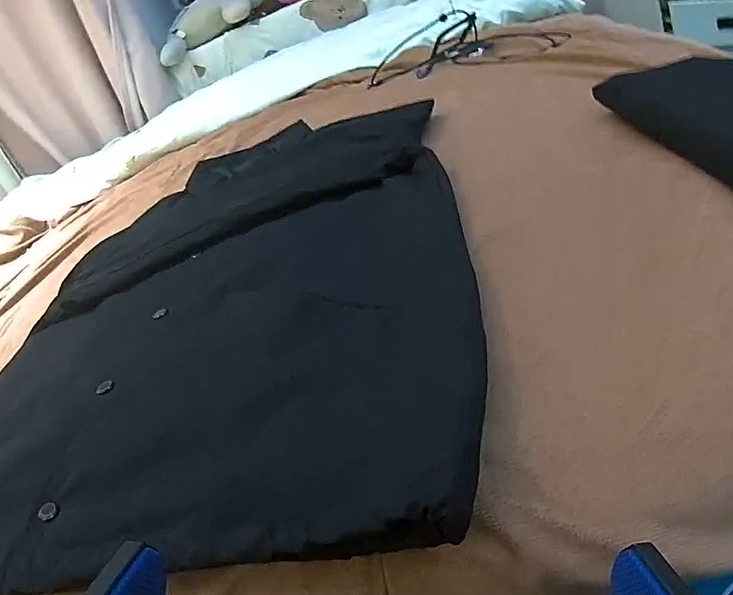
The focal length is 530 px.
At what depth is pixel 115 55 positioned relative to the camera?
151.6cm

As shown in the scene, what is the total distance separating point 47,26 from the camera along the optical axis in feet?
4.71

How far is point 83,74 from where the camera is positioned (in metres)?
1.55

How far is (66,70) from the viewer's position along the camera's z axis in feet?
5.04

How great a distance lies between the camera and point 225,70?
1695 mm

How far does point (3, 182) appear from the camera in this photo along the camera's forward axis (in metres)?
1.61

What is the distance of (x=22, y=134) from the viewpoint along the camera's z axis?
1.63m

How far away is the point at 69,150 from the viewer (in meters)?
1.70

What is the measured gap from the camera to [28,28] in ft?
4.67
